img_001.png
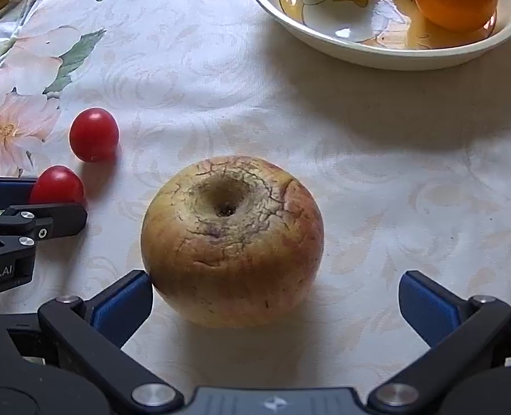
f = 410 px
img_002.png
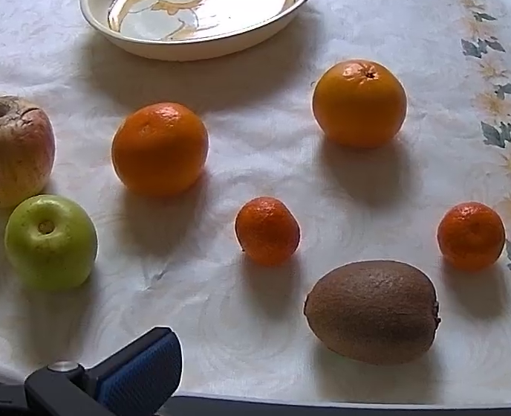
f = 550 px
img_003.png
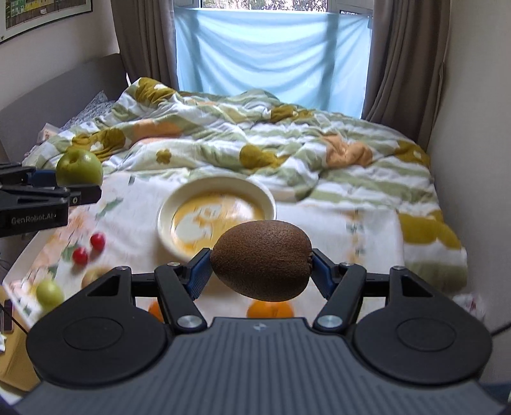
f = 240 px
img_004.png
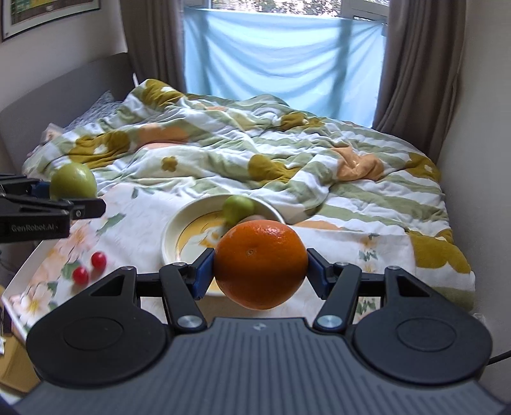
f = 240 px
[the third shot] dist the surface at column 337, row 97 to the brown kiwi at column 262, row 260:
149.5cm
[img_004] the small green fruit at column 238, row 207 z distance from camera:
37.5cm
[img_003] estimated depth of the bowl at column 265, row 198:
39.9cm
